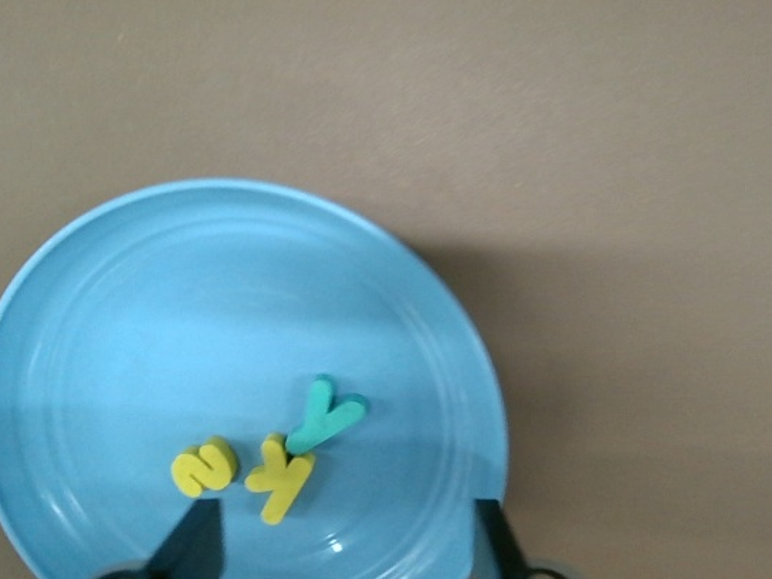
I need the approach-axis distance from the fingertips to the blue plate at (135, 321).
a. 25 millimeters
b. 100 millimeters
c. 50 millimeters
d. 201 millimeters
c. 50 millimeters
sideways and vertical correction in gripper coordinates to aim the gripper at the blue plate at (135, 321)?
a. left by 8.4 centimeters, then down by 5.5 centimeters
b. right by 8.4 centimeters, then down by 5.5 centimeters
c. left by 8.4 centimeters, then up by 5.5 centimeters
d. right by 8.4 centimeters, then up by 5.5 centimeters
c. left by 8.4 centimeters, then up by 5.5 centimeters
